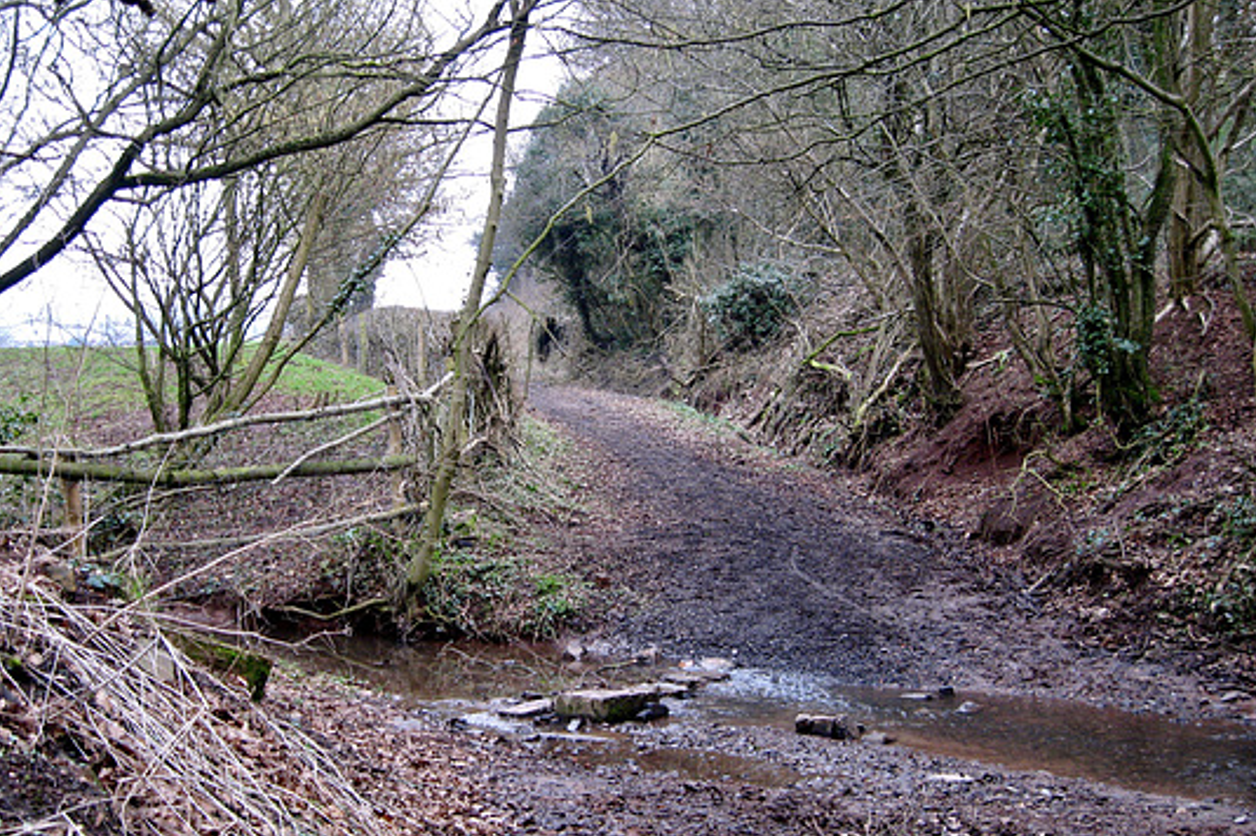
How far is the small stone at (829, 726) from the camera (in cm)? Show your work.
Edges: (794, 724), (856, 729)
True span ≈ 38.1 cm
Span in the image = √((856 − 794)² + (729 − 724)²) = 62 px
Focal length ≈ 1020 px
Distance from the camera = focal length × true span / span in the image = 1020 × 38.1 / 62 = 626.8 cm
